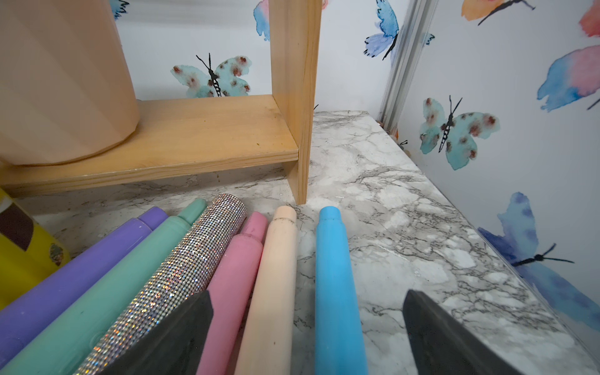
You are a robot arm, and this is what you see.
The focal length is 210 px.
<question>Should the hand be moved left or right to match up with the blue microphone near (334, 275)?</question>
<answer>Right!</answer>
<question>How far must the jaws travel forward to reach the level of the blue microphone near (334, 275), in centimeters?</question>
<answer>Around 6.0 centimeters to go.</answer>
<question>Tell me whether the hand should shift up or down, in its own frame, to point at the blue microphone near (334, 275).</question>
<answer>You'd move down.</answer>
